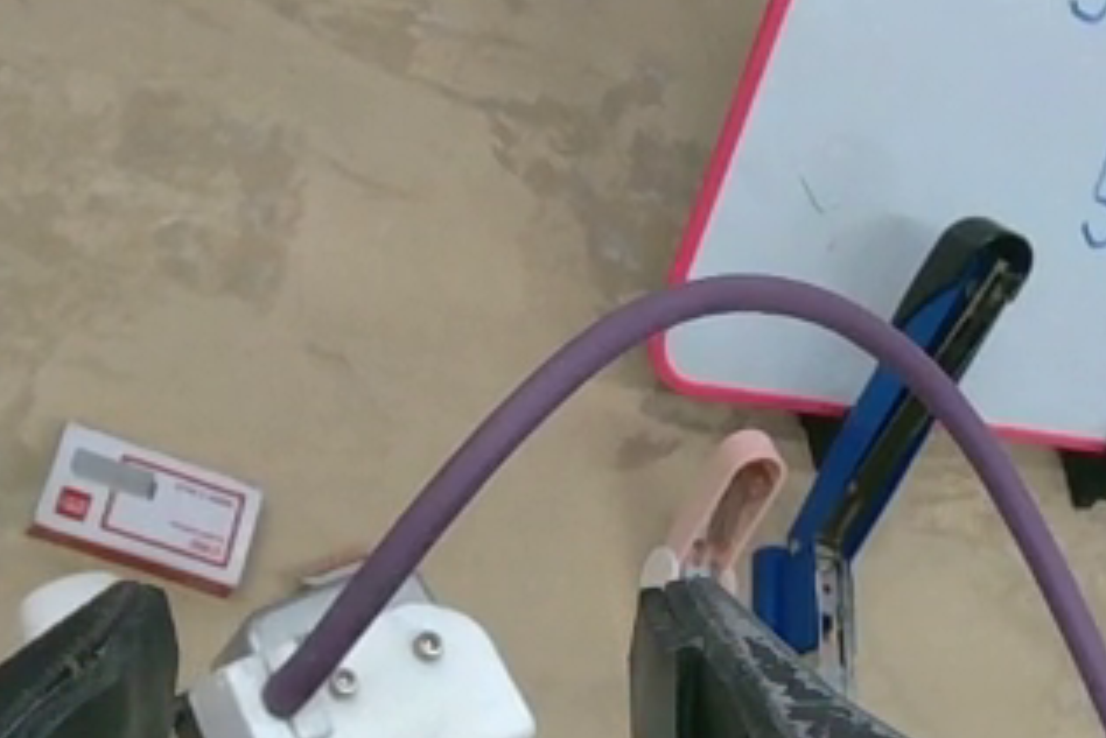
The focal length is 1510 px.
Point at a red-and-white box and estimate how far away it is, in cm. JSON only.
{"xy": [155, 512], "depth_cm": 48.7}
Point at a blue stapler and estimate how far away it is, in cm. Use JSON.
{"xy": [978, 260], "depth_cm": 52.6}
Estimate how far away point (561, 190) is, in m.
0.633
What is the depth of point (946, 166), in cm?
57.1
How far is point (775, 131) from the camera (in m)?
0.538
